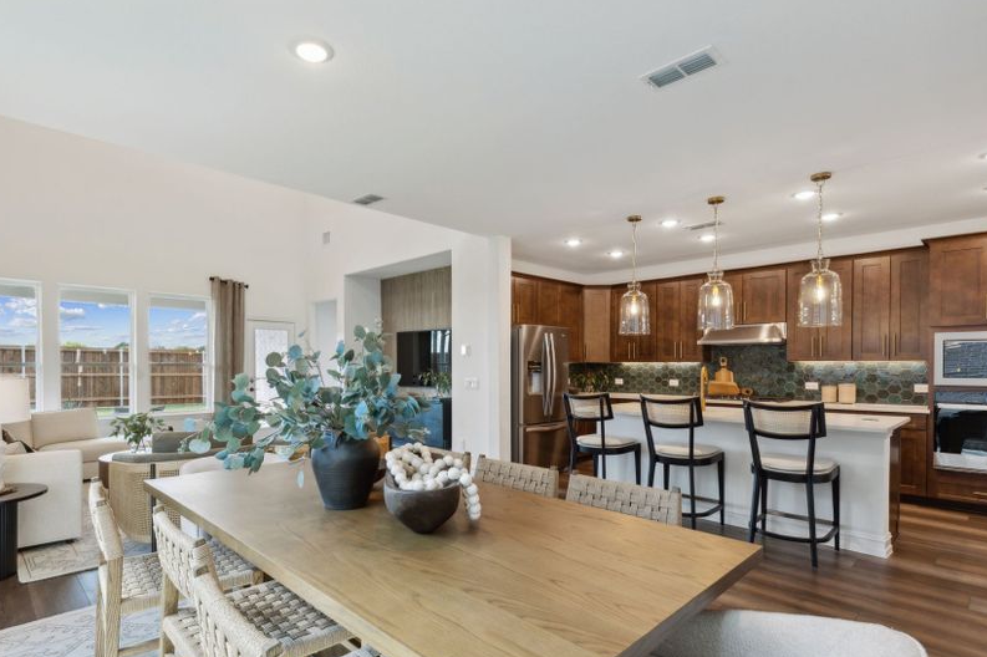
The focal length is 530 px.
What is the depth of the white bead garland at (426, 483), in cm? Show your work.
Edges: (383, 489), (479, 489)
Actual size: about 28.1 cm
Size in the image = 479 - 383 = 96 px
Distance = focal length * actual size / size in the image = 530 * 28.1 / 96 = 155.1 cm
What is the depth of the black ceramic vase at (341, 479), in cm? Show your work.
Edges: (344, 440), (344, 511)
Actual size: about 23.4 cm
Size in the image = 511 - 440 = 71 px
Distance = focal length * actual size / size in the image = 530 * 23.4 / 71 = 174.7 cm
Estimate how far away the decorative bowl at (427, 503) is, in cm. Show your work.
Edges: (383, 500), (460, 500)
Actual size: about 21.4 cm
Size in the image = 460 - 383 = 77 px
Distance = focal length * actual size / size in the image = 530 * 21.4 / 77 = 147.3 cm
